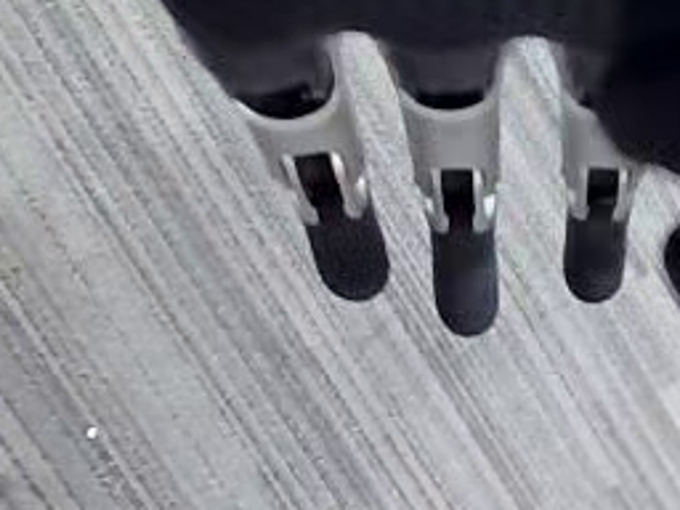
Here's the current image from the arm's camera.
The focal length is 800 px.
Question: If I'm looking through this camera, how far away is pixel (567, 471)? (in cm) A rough figure will do. Digits only.
Answer: 63

Question: Report the depth value at pixel (139, 211). (in cm) A rough figure will do. Digits only.
Answer: 62

Question: Is it more than 10 centimetres from the camera to pixel (559, 1)?
Answer: no

Question: Checking: how far is pixel (314, 197) from my camera right now? (in cm) A rough figure will do. Digits only.
Answer: 15

